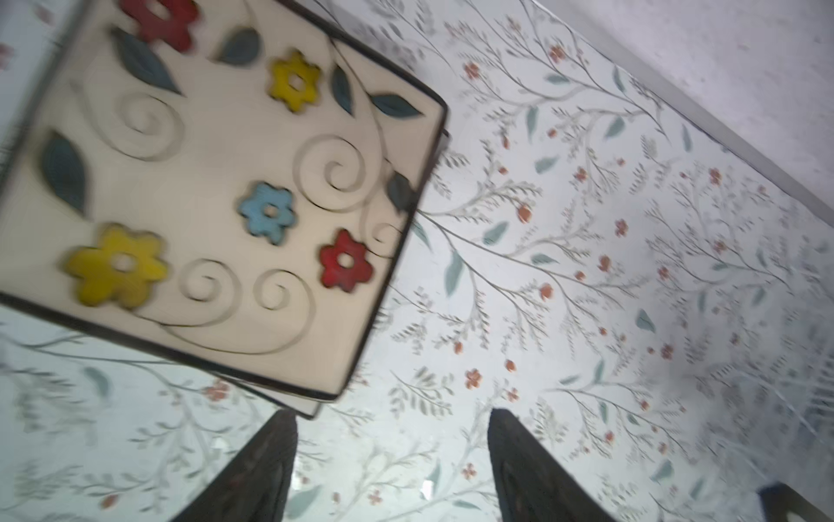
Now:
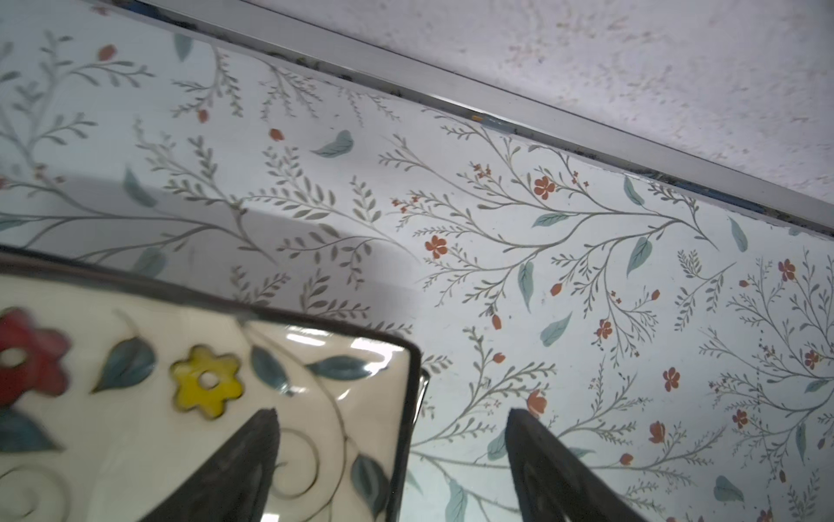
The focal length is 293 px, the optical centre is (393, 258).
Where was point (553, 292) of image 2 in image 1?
[549, 135]
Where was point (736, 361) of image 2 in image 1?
[667, 230]
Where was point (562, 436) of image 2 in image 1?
[537, 244]
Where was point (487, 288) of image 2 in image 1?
[503, 115]
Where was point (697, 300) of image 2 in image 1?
[649, 176]
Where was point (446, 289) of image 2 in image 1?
[473, 104]
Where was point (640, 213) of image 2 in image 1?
[620, 98]
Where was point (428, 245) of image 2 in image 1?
[464, 67]
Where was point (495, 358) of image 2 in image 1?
[500, 169]
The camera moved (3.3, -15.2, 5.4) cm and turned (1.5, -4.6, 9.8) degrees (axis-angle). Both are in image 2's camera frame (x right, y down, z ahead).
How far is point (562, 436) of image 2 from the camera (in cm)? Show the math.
In image 1: (537, 244)
Lens distortion: small, but non-square pixels can throw off triangulation
Estimated depth ~ 21.3 cm
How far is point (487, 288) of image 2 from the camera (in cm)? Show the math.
In image 1: (503, 115)
Lens distortion: small, but non-square pixels can throw off triangulation
Estimated depth ~ 20.7 cm
